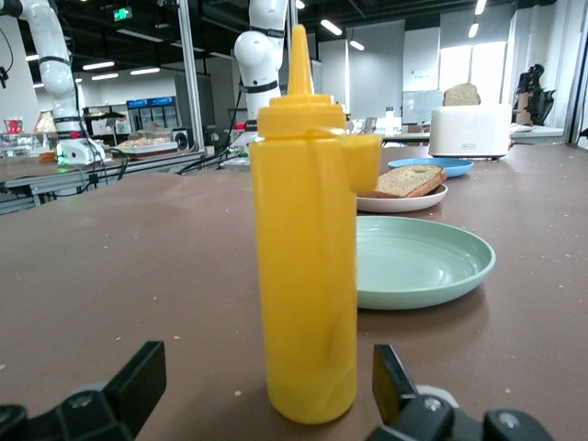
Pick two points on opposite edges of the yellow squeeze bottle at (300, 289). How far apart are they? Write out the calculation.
Actual span ≈ 15.1 cm
Opposite edges: (288, 417), (320, 95)
Span in pixels = sqrt((320 - 288)^2 + (417 - 95)^2) = 324 px
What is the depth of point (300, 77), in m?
0.144
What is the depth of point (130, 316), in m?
0.283
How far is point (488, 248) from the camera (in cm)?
30.7
